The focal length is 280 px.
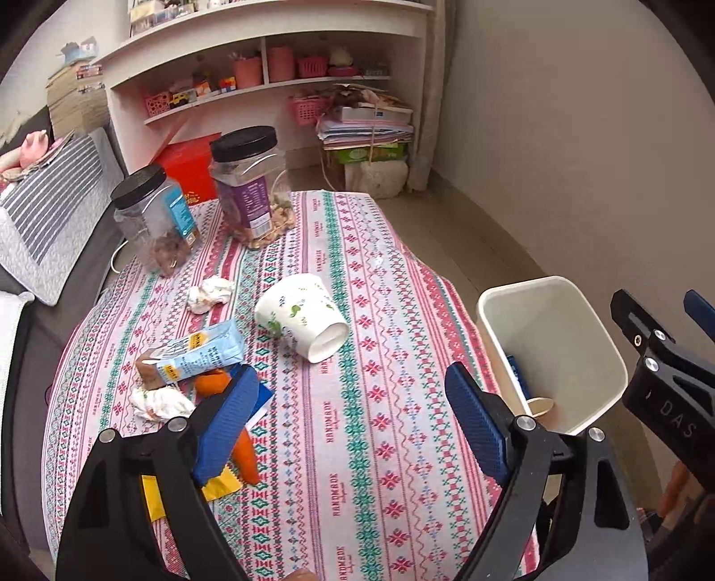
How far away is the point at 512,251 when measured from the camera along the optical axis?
722 millimetres

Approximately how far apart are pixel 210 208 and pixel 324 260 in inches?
11.14

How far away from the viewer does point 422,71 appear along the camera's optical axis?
657mm

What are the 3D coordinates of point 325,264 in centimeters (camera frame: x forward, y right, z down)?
(36.9, -3.6, -4.2)

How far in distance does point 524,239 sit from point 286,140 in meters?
1.050

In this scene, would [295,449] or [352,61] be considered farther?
[352,61]

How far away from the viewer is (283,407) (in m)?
0.249

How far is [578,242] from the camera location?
19.34 inches

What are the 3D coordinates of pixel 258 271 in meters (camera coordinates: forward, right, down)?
(0.367, -0.130, -0.034)

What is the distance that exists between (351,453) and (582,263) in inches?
26.00

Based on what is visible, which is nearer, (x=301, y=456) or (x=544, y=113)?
(x=301, y=456)

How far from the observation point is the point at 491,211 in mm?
771

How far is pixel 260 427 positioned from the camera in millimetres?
235

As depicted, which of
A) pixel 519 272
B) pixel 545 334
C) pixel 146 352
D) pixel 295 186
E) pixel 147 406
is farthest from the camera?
pixel 295 186

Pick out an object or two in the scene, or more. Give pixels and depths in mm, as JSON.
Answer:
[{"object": "paper cup", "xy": [304, 315], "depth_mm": 259}]

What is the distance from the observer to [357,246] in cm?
38.9

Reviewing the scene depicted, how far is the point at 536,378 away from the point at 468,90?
2.851 feet

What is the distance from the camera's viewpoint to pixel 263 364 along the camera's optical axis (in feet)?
0.914
